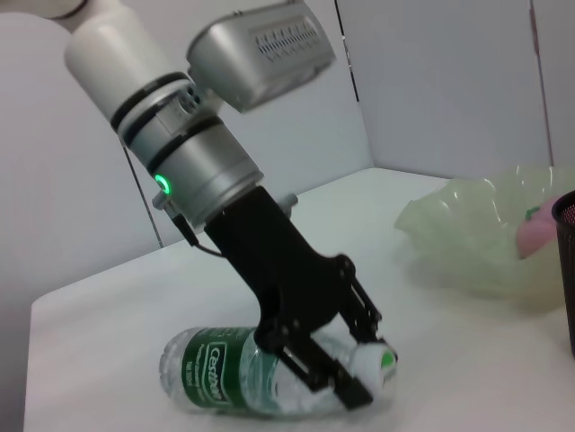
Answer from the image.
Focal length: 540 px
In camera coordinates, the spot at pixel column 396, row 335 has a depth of 45 cm.
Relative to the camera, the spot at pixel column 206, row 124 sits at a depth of 33 cm.
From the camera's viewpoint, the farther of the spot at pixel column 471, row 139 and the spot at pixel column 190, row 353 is the spot at pixel column 471, row 139.
